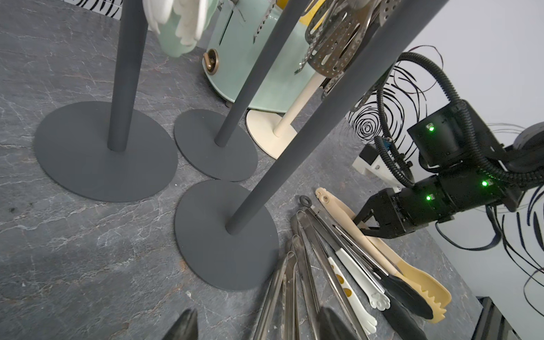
How far back from the lens is the surface at (38, 172)? Give it in cm. Round it.

It's 20 centimetres away.

What's the depth of the surface at (261, 103) in this frame? Give it in cm. Round it.

About 46 centimetres from the camera.

Tell me the distance between the camera and the surface at (357, 98). Give it in cm. Round it.

The camera is 16 centimetres from the surface at (357, 98).

Estimate the distance that separates the surface at (261, 103) and the surface at (1, 57). Give it in cm. Round it.

Looks like 35 centimetres.

What's the depth of the surface at (60, 328) in this frame? Give it in cm. Round it.

Looks like 15 centimetres.

